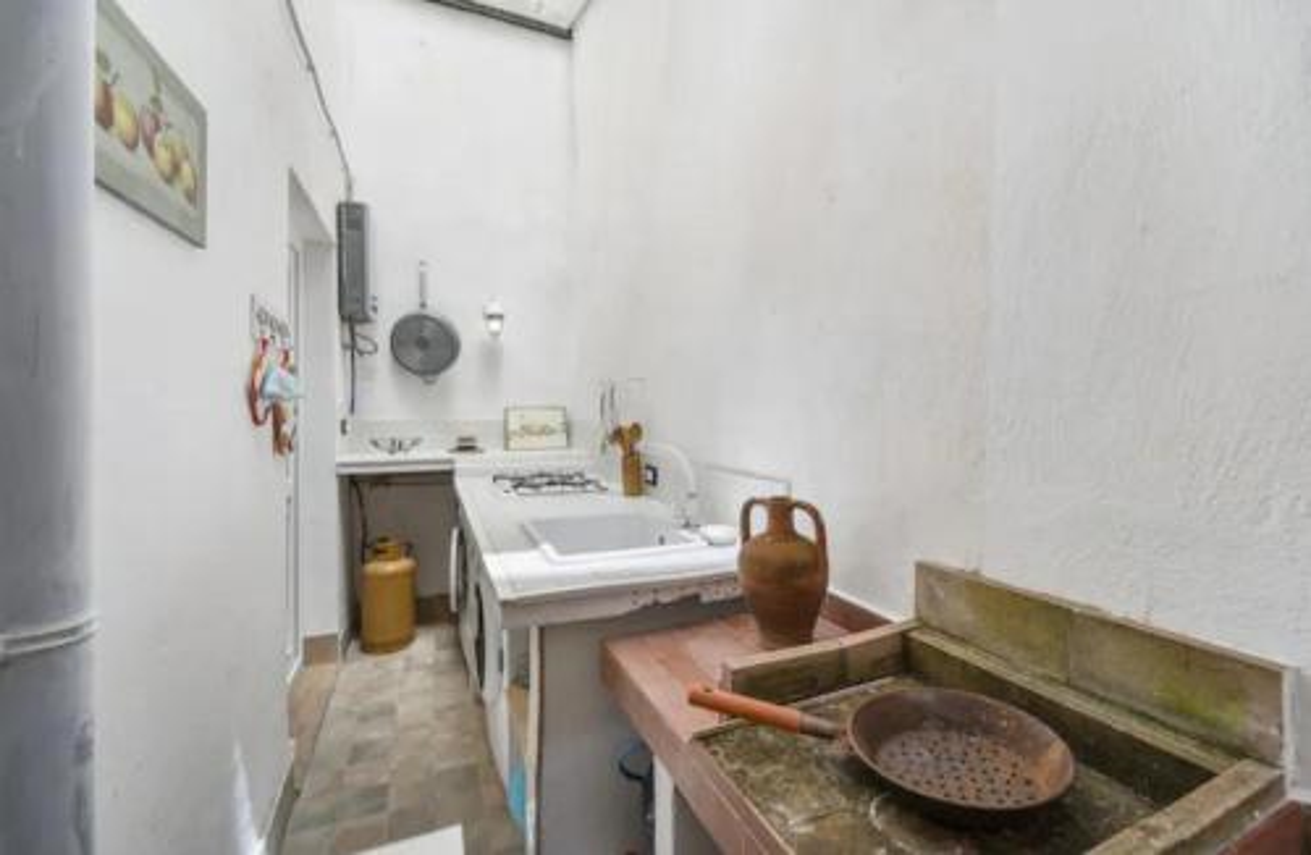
need width of the terracotta amphora
In metres, please.
0.17 metres
What's the distance to the terracotta amphora from the camera position (metres)?
1.26 metres
How far from the camera would you say the white sink basin is (metres)?
2.11 metres
What's the end-to-end length of the terracotta amphora (metres)?
0.29 metres
